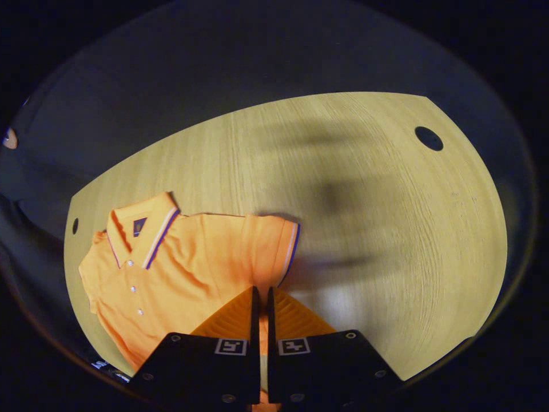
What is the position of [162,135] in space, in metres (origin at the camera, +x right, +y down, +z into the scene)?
(-0.218, -0.162, 0.290)

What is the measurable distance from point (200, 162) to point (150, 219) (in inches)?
4.77

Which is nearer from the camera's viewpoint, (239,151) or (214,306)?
(214,306)

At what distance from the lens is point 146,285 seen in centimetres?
18.5

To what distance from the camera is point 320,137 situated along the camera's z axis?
227mm

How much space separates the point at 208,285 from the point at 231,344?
134 mm

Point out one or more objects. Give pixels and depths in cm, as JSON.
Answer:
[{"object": "orange polo shirt", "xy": [178, 269], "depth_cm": 18.8}]

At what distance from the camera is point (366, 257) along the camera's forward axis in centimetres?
16.0

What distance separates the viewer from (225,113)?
27.8 centimetres

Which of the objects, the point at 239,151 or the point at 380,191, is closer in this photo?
the point at 380,191

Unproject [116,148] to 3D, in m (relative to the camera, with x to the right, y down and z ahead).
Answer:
(-0.345, -0.151, 0.274)

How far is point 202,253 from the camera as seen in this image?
190 mm

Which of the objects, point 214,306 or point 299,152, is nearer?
point 214,306

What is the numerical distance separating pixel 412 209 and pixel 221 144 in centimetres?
27.5

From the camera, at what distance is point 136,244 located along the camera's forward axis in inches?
8.20

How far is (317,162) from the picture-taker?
212 millimetres

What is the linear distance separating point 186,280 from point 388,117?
390 mm

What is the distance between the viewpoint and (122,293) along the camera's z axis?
185mm
